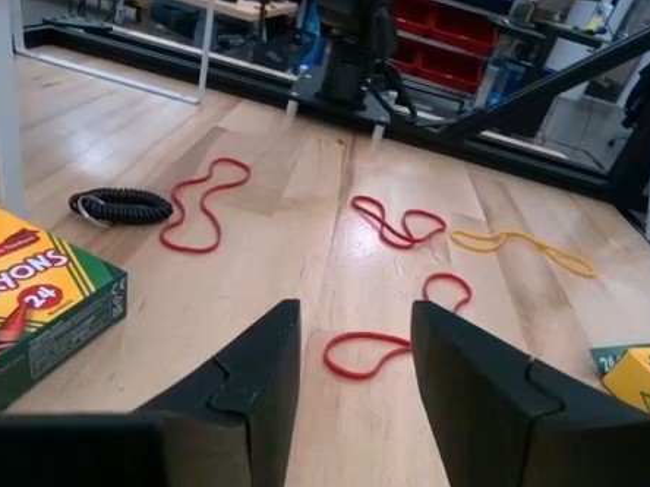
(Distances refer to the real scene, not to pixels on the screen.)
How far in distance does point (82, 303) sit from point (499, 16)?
3.965 metres

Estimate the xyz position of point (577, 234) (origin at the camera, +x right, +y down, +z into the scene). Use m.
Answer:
(0.250, -0.009, 0.473)

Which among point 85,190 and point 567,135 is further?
point 567,135

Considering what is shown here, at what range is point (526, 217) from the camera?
47.7 centimetres

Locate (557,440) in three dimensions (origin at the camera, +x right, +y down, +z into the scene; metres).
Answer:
(0.026, 0.022, 0.054)

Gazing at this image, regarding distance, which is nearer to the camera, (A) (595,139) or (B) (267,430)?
(B) (267,430)

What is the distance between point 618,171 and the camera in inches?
22.75

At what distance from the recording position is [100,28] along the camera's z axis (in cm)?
60.4

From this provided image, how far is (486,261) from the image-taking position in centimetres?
37.8

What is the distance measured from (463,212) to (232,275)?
25.4 cm

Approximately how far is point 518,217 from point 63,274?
408mm

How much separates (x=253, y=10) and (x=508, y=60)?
8.168 feet

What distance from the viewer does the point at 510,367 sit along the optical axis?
0.234ft

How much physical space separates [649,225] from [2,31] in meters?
0.595

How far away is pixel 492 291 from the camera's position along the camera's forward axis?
1.110 feet

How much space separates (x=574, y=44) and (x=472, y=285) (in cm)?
372.3

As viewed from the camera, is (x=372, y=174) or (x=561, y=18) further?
(x=561, y=18)

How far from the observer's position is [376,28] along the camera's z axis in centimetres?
51.4

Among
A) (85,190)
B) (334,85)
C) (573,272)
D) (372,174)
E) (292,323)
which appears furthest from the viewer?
(334,85)

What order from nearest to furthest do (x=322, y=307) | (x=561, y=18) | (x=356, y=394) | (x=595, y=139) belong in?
(x=356, y=394) < (x=322, y=307) < (x=561, y=18) < (x=595, y=139)

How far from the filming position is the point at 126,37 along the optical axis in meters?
0.608

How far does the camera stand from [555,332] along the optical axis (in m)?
0.315

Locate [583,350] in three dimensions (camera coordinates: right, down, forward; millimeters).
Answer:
(166, 69, 307)
